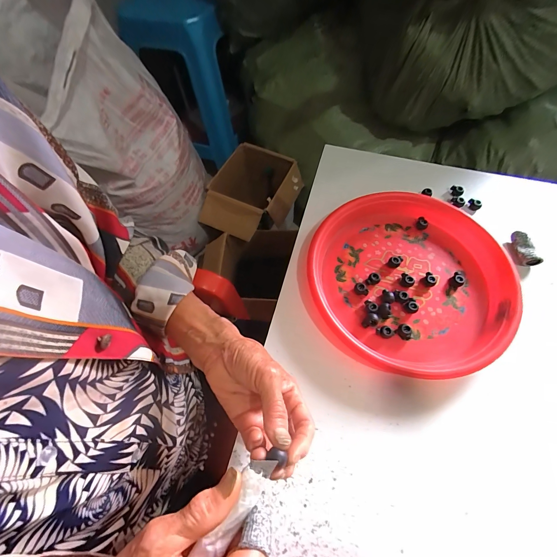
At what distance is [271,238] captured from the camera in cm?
76.9

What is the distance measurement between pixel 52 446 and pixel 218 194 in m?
0.655

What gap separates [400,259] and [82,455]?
1.288ft

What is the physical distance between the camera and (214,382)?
275 millimetres

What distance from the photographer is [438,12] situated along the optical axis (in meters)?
0.502

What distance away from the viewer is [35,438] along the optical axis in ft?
0.623

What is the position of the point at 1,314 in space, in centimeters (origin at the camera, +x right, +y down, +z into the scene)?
(-15.6, 2.1, 15.9)

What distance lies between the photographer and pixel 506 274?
1.133 ft

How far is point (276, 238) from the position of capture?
0.761 meters

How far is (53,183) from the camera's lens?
207mm

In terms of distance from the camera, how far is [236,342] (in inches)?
10.89

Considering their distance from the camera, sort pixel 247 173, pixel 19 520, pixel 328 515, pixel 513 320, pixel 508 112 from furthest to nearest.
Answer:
pixel 247 173
pixel 508 112
pixel 513 320
pixel 328 515
pixel 19 520

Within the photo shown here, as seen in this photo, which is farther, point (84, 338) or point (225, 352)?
point (225, 352)

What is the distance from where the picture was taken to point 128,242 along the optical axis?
1.041 feet

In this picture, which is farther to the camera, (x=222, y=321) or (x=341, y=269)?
(x=341, y=269)

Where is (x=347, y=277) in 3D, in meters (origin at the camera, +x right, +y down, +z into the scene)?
(0.093, -0.001, 0.384)

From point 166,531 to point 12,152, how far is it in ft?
0.850

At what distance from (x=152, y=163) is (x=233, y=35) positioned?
0.498 meters

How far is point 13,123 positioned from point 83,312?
12.9cm

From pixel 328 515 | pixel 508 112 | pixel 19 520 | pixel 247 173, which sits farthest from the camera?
pixel 247 173

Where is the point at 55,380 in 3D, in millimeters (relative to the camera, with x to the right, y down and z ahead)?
(-156, 71, 197)

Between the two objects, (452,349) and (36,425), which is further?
(452,349)

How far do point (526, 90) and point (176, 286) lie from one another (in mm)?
789
